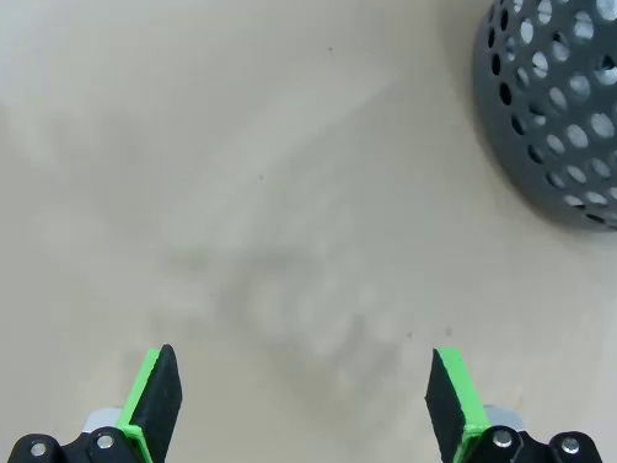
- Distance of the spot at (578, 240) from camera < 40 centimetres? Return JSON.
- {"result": true}
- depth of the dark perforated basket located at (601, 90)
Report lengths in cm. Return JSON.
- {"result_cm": 16.1}
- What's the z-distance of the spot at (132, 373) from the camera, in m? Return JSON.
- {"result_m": 0.223}
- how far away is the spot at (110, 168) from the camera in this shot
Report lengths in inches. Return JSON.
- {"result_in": 9.2}
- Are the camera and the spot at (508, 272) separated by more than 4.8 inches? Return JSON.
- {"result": true}
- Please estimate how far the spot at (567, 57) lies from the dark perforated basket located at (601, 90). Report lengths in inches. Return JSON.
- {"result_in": 1.0}
